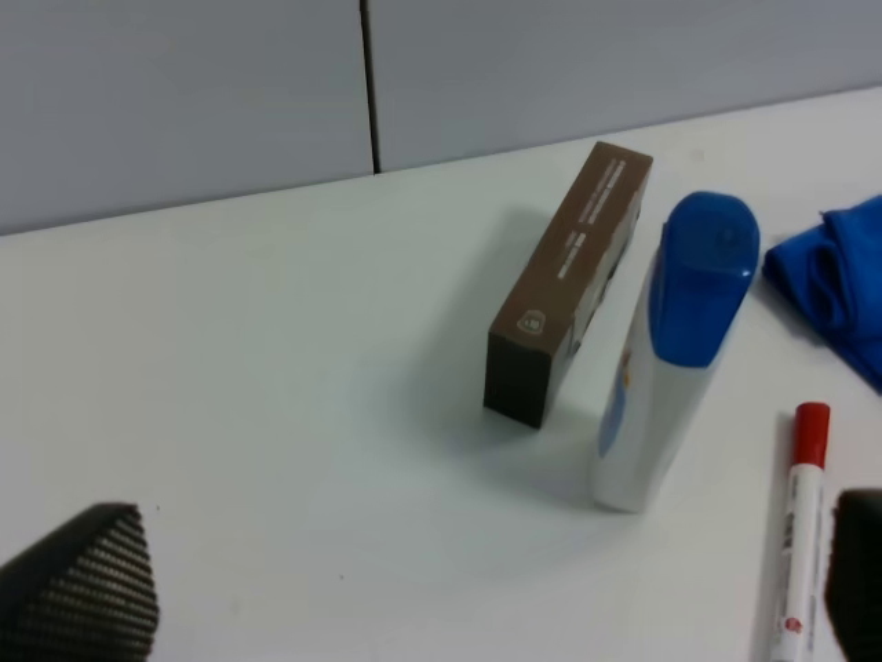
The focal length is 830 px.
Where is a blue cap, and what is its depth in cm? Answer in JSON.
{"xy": [709, 251], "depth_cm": 29.0}
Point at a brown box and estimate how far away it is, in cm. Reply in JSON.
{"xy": [540, 324], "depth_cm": 39.0}
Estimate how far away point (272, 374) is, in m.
0.448
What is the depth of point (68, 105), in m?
0.454
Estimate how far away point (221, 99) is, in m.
0.474
